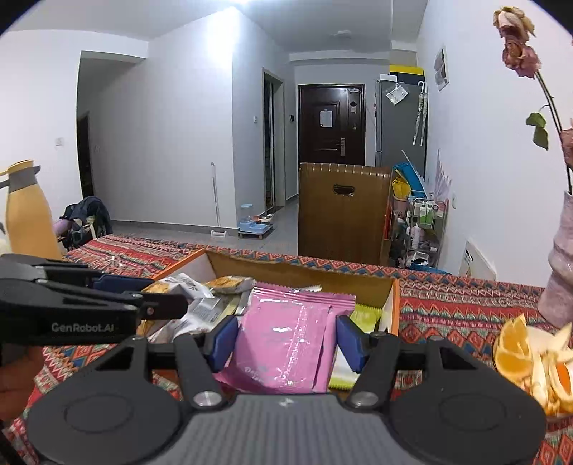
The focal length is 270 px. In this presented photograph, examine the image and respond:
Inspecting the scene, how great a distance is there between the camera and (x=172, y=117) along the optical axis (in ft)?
8.41

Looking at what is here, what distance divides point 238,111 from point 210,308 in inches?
107.39

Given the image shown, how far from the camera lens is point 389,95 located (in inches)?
87.86

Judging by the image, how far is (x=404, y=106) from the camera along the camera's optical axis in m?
2.23

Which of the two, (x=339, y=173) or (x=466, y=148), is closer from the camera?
(x=339, y=173)

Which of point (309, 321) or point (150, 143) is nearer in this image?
point (309, 321)

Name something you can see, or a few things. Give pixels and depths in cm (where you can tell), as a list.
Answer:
- yellow flask (27, 211)
- pink foil packet (286, 339): 12.7 cm

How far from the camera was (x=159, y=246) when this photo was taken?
2.162ft

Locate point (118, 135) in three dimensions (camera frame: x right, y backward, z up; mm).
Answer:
(-2380, -2897, 1729)

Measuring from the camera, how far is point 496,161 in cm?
81.0

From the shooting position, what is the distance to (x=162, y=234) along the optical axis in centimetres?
297.8

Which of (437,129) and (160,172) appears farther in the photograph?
(160,172)

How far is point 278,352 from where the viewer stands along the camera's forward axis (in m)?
0.12

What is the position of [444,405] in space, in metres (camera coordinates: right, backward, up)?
(0.037, -0.047, -0.034)

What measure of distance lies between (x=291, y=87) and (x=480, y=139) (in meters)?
3.78

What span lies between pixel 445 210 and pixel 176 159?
2.78 meters

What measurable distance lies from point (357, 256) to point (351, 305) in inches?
39.11

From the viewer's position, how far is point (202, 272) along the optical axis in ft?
1.43
